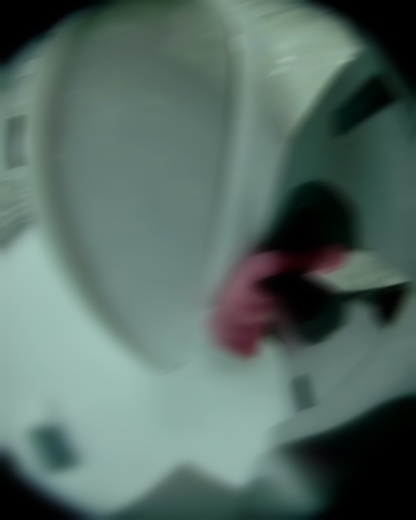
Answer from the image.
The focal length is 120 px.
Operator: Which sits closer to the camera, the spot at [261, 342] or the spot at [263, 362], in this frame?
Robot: The spot at [263, 362] is in front.
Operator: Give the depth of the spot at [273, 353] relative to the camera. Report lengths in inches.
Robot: It's 15.3 in away.
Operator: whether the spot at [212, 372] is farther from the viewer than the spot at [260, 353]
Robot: No.
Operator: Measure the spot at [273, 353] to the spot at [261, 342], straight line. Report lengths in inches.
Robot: About 2.7 in.
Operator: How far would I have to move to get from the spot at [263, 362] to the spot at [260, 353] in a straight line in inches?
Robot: 1.4 in
